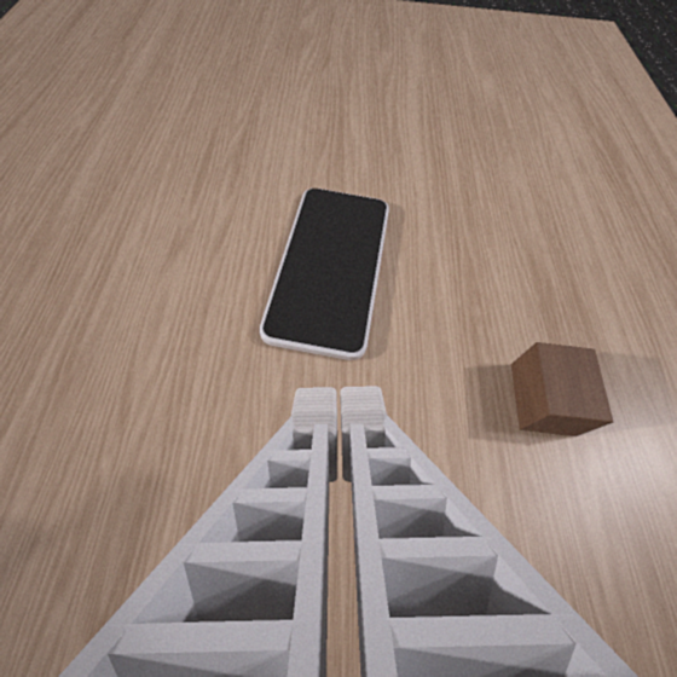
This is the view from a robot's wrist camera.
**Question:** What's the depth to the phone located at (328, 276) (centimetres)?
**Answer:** The phone located at (328, 276) has a depth from the camera of 26.1 centimeters.

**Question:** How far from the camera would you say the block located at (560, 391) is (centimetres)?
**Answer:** The block located at (560, 391) has a depth from the camera of 20.3 centimeters.

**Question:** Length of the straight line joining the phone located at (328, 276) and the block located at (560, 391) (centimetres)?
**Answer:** The distance from the phone located at (328, 276) to the block located at (560, 391) is 15.9 centimeters.

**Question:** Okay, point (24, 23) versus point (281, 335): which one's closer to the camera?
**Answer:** Of point (24, 23) and point (281, 335), the one in front from the camera's view is point (281, 335).

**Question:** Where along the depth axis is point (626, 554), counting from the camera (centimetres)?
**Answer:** Point (626, 554) appears at a camera distance of 19.7 centimeters.

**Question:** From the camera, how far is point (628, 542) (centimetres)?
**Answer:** Point (628, 542) appears at a camera distance of 20.0 centimeters.

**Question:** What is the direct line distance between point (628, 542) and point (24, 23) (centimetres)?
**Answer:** From point (628, 542) to point (24, 23) it is 70.9 centimeters.

